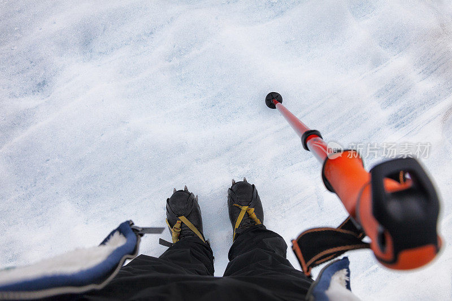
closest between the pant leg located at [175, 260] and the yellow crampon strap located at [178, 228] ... The pant leg
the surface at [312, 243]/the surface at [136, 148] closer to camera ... The surface at [312, 243]
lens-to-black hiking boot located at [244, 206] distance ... 94.4 cm
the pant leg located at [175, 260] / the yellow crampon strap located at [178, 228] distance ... 19.6 cm
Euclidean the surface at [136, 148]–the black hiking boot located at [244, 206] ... 43.2 cm
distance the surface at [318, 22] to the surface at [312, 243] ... 86.6 cm
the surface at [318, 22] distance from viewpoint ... 107.1 cm
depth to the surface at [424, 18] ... 107.8 cm
